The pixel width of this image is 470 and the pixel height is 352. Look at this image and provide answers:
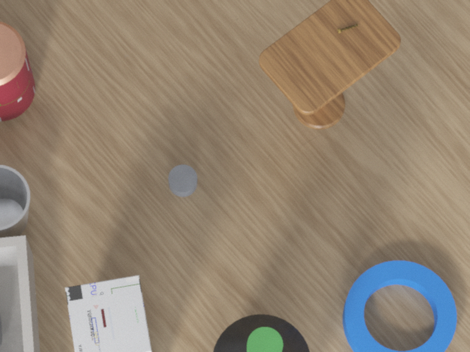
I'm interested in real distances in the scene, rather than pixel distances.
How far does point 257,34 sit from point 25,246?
0.362 meters

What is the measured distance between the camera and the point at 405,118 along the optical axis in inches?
67.88

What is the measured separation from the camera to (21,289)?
1580 mm

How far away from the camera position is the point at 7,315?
1.644m

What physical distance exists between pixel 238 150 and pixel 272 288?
0.513 ft

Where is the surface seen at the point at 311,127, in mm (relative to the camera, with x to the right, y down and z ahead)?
(82, -53, 1714)

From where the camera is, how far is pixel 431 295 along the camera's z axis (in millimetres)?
1639

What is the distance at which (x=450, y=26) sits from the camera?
1.759 meters

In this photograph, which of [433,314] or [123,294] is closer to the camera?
[123,294]

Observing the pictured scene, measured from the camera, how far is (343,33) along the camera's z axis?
158.0 centimetres

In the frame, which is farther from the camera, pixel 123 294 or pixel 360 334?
pixel 360 334

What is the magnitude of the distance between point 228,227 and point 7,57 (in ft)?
0.956

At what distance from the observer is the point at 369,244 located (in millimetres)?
1680

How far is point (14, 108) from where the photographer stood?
5.529 feet

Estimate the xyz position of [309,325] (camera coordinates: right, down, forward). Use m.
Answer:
(0.077, 0.155, 1.651)

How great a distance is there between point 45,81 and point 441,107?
43.1 centimetres
